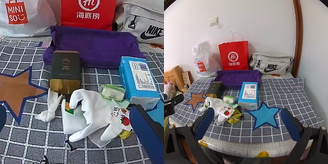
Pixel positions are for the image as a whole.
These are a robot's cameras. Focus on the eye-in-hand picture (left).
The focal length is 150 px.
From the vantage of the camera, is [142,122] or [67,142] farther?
[67,142]

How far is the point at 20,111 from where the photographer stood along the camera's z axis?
34.0 cm

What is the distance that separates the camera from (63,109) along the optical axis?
1.090 feet

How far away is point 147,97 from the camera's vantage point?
1.142 feet

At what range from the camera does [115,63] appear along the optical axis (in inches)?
18.41

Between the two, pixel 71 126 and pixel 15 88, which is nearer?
pixel 71 126

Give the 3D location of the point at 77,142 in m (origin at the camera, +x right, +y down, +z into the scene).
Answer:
(-0.008, 0.135, 0.308)

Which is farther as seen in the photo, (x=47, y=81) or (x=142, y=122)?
(x=47, y=81)

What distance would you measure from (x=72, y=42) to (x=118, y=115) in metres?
0.367

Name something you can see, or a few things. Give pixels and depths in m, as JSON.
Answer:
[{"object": "crumpled tissue", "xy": [50, 108], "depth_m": 0.341}, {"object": "folded purple towel", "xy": [94, 45], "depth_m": 0.567}, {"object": "checked cloth", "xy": [13, 139], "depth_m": 0.289}, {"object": "white glove", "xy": [89, 117], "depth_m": 0.284}, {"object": "green wipes pack", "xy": [111, 91], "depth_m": 0.341}, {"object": "blue tissue pack", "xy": [138, 79], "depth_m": 0.385}]

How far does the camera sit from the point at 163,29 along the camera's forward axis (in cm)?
59.0

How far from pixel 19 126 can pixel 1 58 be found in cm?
27.5

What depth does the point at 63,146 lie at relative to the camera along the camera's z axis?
0.297m

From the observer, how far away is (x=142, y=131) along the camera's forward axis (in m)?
0.093

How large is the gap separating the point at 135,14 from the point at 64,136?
556 millimetres

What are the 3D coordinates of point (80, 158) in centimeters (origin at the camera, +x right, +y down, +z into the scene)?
(0.1, 16.3, 28.3)

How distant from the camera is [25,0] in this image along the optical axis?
1.392ft

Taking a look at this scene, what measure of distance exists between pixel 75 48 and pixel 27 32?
21.0 cm
